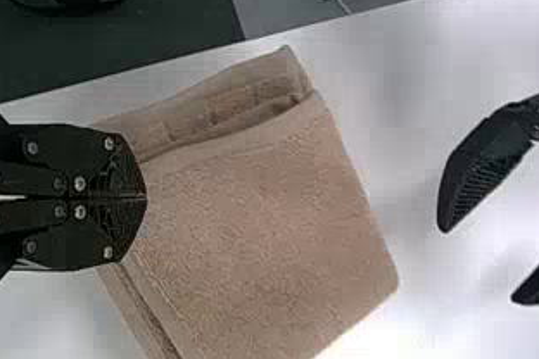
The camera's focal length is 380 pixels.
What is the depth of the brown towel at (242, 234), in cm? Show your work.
True size ≈ 17.5 cm
Edge pixels: (109, 291), (359, 185)
Size in the image = sqrt((359 - 109)^2 + (291 - 185)^2) = 272 px
Distance from the camera = focal length * true size / size in the image = 380 * 17.5 / 272 = 24.4 cm
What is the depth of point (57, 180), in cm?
13.7
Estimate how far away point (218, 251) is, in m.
0.233
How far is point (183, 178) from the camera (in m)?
0.224
